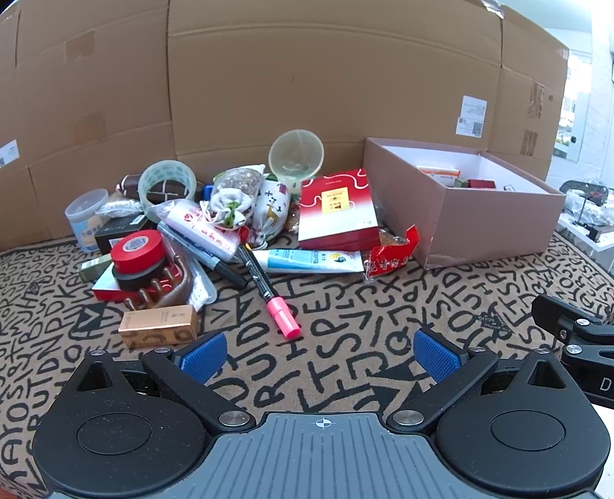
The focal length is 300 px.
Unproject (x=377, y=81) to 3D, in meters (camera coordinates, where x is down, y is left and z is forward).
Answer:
(-0.308, -0.124, 0.469)

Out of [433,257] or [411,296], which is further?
[433,257]

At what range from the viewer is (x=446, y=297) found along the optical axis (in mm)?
328

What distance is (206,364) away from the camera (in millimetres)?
112

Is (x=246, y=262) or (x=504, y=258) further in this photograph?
(x=504, y=258)

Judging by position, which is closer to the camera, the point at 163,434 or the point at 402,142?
the point at 163,434

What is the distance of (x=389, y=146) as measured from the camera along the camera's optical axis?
1.783 feet

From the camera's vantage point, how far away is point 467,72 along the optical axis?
474mm

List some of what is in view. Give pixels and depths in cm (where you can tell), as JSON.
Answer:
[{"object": "clear funnel", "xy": [296, 154]}, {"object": "letter-patterned cloth", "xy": [349, 309], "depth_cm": 31.7}, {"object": "red tape roll", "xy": [138, 250], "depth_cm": 31.9}, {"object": "pink-capped marker", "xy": [269, 289], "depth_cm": 30.8}, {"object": "toothpaste tube", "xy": [313, 260], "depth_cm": 36.0}, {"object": "gold carton", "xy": [158, 327], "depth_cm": 25.5}]

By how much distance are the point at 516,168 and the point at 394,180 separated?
303 millimetres

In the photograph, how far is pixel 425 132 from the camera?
0.542m

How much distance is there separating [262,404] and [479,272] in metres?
0.337

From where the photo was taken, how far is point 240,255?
0.352 meters

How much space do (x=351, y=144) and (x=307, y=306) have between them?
1.130ft

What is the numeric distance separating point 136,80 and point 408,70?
49.0cm

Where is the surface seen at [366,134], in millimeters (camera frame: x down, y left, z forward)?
(-218, -110, 525)

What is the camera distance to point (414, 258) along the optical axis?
0.400 m

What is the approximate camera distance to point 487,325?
0.286 metres
